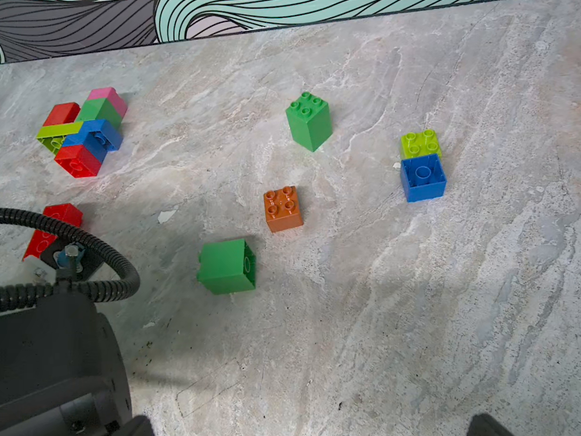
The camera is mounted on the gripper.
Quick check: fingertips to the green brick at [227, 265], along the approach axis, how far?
17.1 centimetres more.
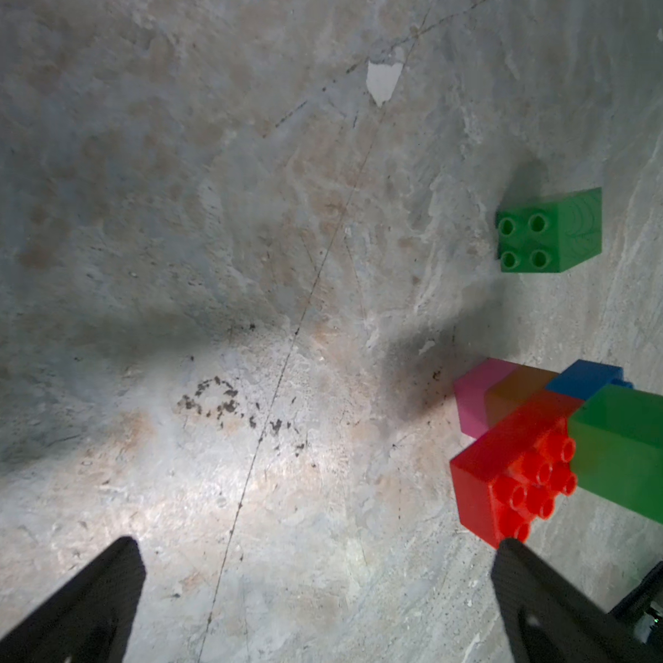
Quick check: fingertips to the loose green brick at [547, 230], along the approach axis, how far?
12.1 centimetres more.
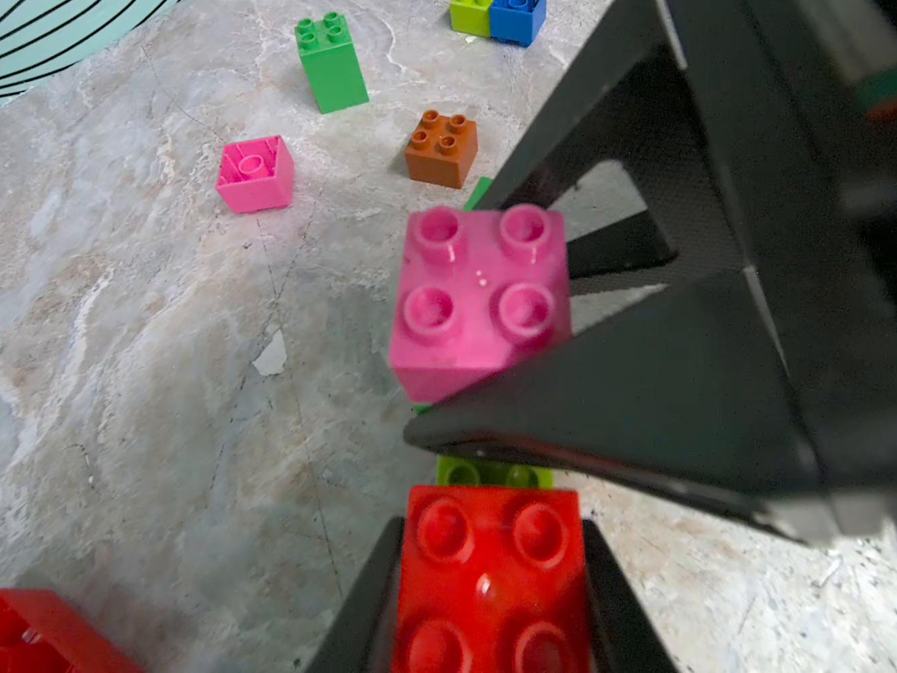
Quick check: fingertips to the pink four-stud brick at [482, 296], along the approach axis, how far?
0.8 centimetres more.
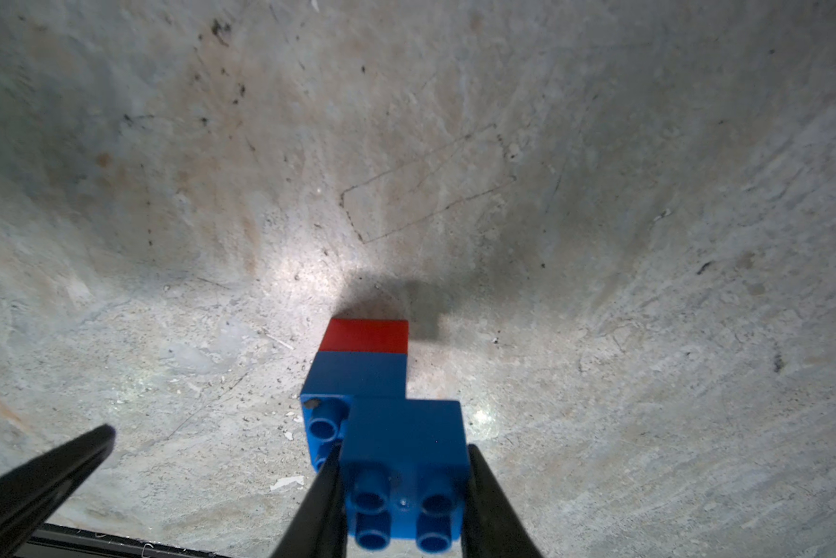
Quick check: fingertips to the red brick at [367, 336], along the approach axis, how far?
3.6 centimetres more.
